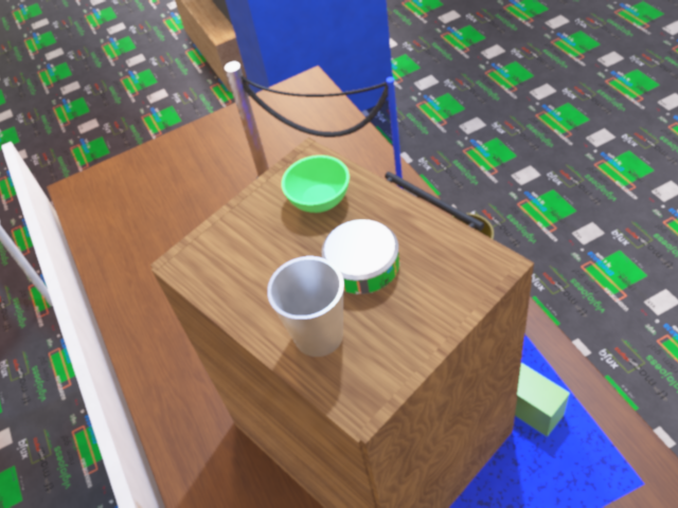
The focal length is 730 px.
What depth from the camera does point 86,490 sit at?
2147 millimetres

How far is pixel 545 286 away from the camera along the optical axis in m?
2.393

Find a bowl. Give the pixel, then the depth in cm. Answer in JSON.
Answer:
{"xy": [316, 183], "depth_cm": 91.3}

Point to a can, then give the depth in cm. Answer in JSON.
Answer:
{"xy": [363, 255], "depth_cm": 79.2}

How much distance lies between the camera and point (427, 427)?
2.648ft

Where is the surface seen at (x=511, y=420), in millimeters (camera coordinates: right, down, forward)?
(255, 247, 1085)

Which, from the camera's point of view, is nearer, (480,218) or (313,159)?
(313,159)

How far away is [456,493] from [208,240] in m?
0.520

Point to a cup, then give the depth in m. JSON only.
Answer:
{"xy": [309, 296], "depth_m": 0.767}

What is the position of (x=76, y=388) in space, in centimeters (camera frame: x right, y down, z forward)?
(-86.8, 44.7, 237.5)

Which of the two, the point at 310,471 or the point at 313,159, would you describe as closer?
the point at 313,159

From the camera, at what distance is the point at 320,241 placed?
85.9cm

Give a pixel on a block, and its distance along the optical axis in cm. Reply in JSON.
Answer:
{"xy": [539, 401], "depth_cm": 108.0}

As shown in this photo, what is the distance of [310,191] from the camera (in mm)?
907

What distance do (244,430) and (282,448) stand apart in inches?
6.42

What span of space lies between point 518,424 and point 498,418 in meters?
0.129

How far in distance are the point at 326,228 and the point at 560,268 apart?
1.731 metres

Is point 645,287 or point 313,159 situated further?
point 645,287

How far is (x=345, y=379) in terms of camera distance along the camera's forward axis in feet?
2.427

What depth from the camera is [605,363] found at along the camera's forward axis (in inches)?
86.41

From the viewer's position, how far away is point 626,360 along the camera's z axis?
2.193 meters
